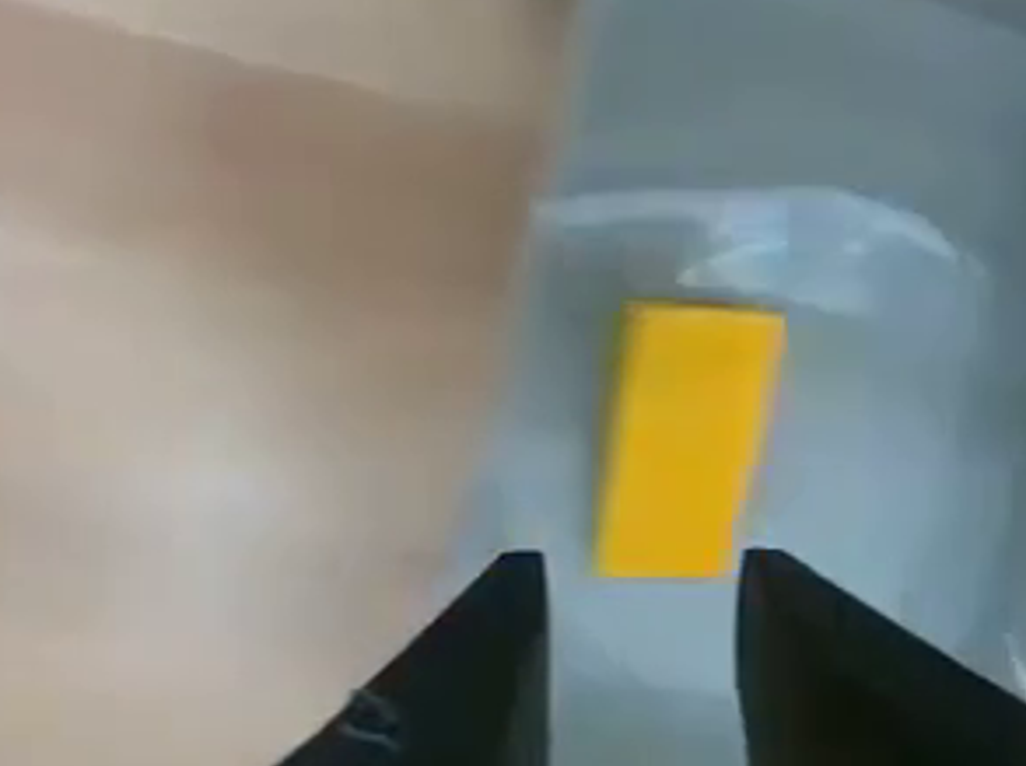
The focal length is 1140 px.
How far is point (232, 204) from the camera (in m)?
0.235
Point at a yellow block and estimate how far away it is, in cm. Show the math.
Pixel: (698, 351)
Endpoints: (671, 573), (706, 306)
Size in pixels = √((706 - 671)² + (573 - 306)²) = 269 px
Real size ≈ 5.8 cm
Depth = focal length × real size / size in pixels = 1140 × 5.8 / 269 = 24.6 cm
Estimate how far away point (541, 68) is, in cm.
23.9
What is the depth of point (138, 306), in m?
0.235
